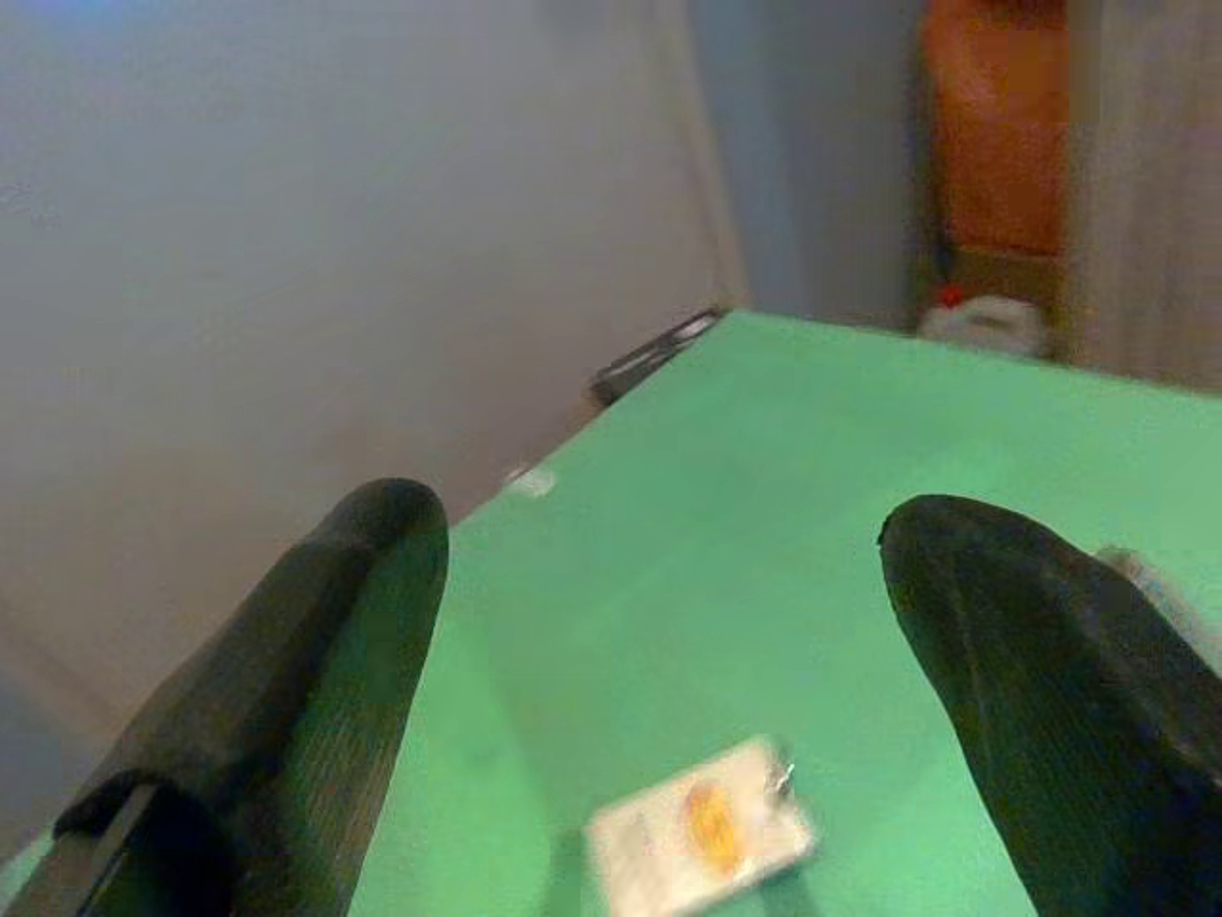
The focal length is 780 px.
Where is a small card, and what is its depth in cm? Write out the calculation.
Pixel: (690, 841)
Edges: (600, 883), (791, 794)
Size in pixels = sqrt((791 - 600)^2 + (883 - 794)^2) = 211 px
True size: about 8.4 cm
Distance = focal length * true size / size in pixels = 780 * 8.4 / 211 = 31.1 cm
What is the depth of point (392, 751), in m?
0.083
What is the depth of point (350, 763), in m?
0.070
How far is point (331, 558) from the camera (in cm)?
7.6
